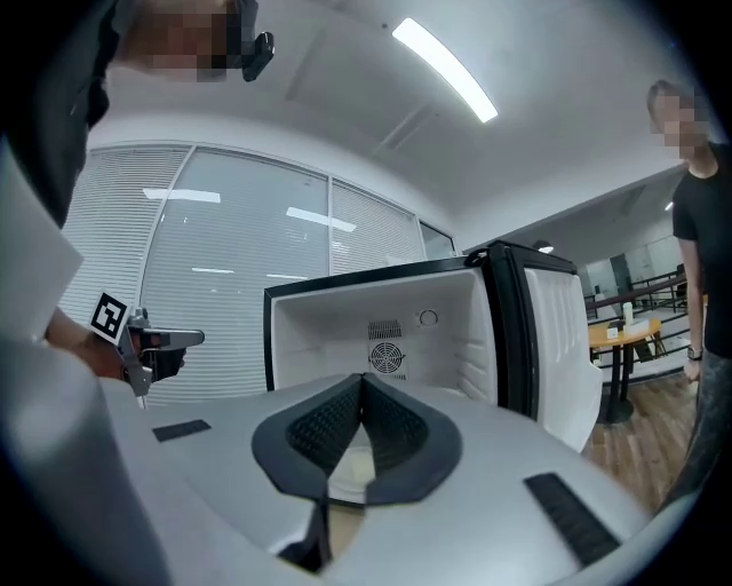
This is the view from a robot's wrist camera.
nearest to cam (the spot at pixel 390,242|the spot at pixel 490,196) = spot at pixel 390,242
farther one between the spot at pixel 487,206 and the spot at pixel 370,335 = spot at pixel 487,206
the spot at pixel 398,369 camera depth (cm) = 43
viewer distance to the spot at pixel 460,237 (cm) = 247
